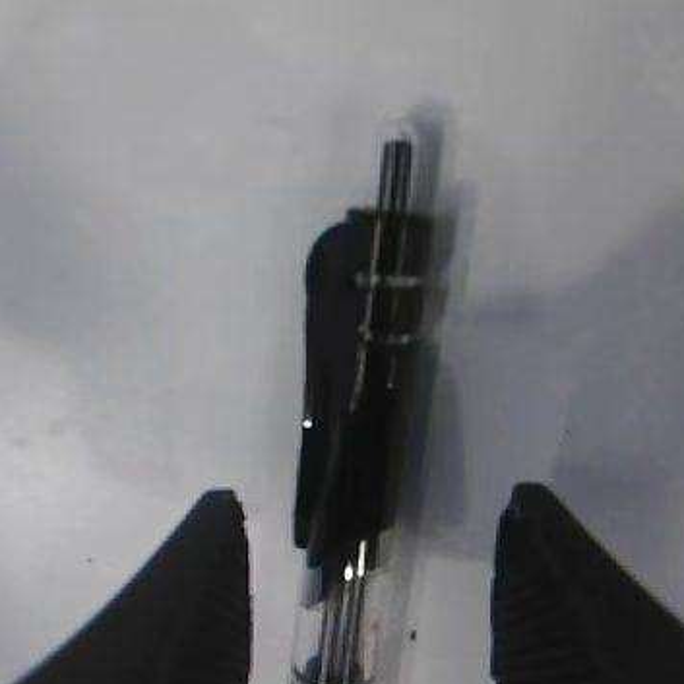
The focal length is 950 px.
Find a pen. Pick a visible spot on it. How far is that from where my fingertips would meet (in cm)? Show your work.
Where the fingertips would meet: pixel (364, 515), depth ≈ 12.1 cm
Pen: pixel (367, 264), depth ≈ 12.1 cm
Ahead = object depth − fingertip depth = 12.1 − 12.1 = 0.0 cm
Right of the fingertips ≈ 0.0 cm
Down from the fingertips ≈ -3.2 cm
Total distance = √(ahead² + right² + down²) = √(0.0² + 0.0² + (-3.2)²) = 3.2 cm
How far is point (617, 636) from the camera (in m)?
0.08
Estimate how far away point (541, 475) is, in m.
0.13
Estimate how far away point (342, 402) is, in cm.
12.5
